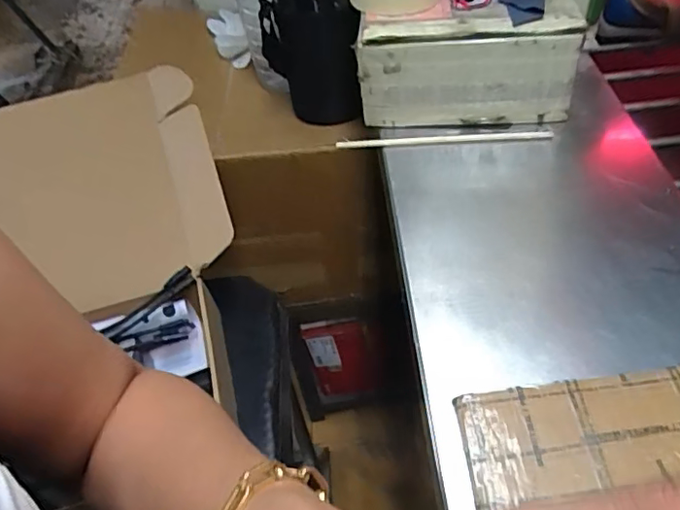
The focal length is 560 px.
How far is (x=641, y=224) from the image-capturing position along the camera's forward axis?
0.428 meters

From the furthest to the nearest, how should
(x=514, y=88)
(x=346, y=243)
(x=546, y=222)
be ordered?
(x=346, y=243) → (x=514, y=88) → (x=546, y=222)

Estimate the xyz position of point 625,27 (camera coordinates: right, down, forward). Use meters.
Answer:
(0.346, -0.276, 0.661)

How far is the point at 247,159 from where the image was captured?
0.683 metres

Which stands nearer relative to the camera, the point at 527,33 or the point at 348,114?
the point at 527,33

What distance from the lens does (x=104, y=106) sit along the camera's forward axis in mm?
689

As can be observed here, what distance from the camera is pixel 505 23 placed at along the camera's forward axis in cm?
47.3

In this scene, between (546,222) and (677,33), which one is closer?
(546,222)

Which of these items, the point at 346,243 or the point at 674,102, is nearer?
the point at 674,102

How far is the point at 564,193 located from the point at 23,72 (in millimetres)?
2614

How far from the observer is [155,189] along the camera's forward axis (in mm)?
627

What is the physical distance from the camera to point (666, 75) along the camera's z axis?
0.635 metres

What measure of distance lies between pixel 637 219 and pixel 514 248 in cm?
10.8

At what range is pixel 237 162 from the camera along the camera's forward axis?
2.248 feet

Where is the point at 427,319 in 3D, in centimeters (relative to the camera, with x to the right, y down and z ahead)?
(6.1, 4.5, 38.2)

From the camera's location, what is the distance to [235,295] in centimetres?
67.8

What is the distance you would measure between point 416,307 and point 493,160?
20.8 cm

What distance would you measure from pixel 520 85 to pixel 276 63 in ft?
1.052

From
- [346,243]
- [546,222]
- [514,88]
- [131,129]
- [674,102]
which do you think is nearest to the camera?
[546,222]

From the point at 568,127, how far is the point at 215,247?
0.383 m

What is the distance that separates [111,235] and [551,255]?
17.23 inches

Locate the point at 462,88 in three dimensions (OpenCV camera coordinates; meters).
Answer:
(0.110, -0.147, 0.497)

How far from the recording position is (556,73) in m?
0.479
